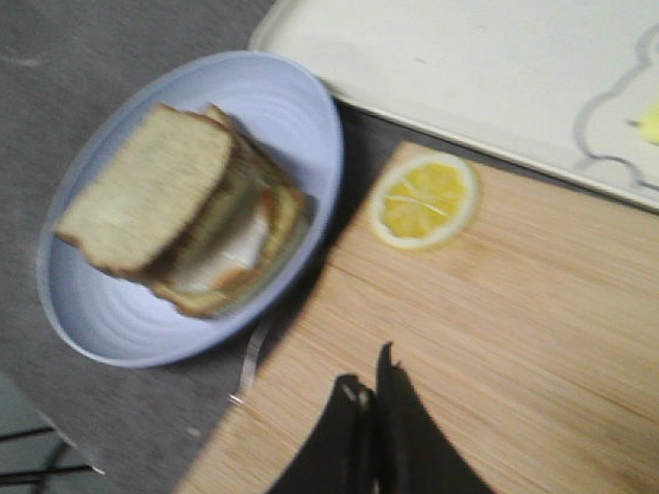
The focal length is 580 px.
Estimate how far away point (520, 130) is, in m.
0.323
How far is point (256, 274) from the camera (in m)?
0.334
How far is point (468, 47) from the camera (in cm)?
36.1
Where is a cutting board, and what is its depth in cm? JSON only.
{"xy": [568, 337], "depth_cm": 26.1}
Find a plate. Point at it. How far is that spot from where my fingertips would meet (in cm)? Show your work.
Where the fingertips would meet: at (377, 417), depth ≈ 11.7 cm
Plate: at (112, 319), depth ≈ 38.5 cm
Ahead = object depth - fingertip depth = 38.5 - 11.7 = 26.8 cm
Right of the fingertips ≈ -16.7 cm
Down from the fingertips ≈ 0.8 cm
Distance = √(ahead² + right² + down²) = √(26.8² + (-16.7)² + 0.8²) = 31.6 cm
